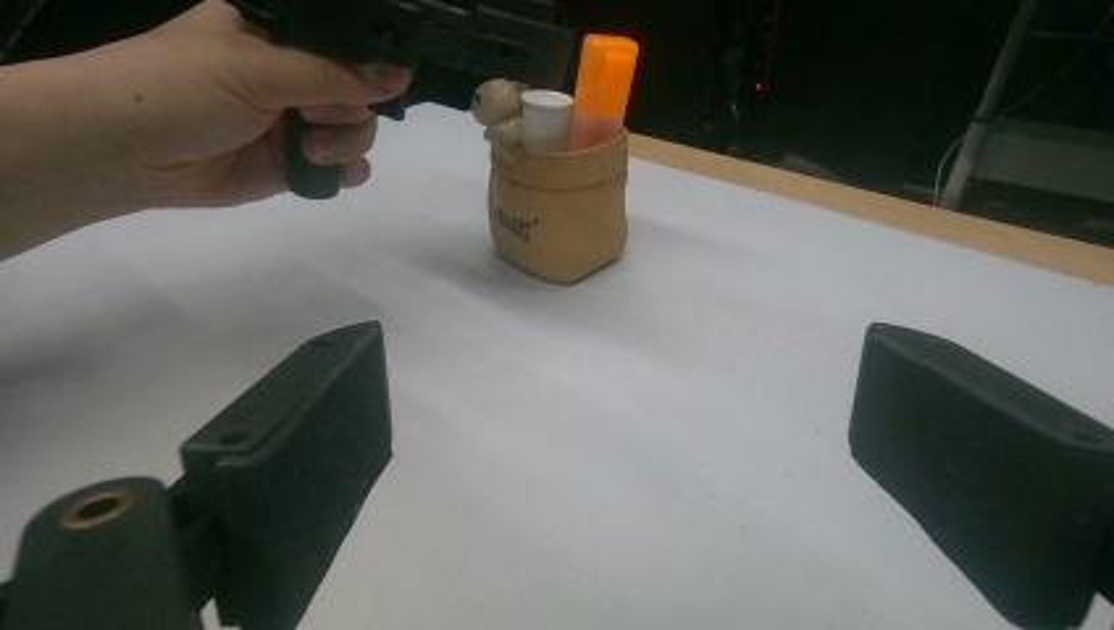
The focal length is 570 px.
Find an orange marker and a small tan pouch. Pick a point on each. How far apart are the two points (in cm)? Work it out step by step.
Orange marker: pixel (608, 53), depth ~ 27.0 cm
Small tan pouch: pixel (555, 190), depth ~ 29.1 cm
Offset in the image plane ~ 6.5 cm
Depth offset = 29.1 - 27.0 = 2.1 cm
Straight-line distance = sqrt(offset in the image plane**2 + depth offset**2) = sqrt(6.5**2 + 2.1**2) = 6.8 cm
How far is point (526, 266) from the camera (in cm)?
32.9
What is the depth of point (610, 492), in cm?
21.0
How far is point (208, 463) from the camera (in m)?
0.06
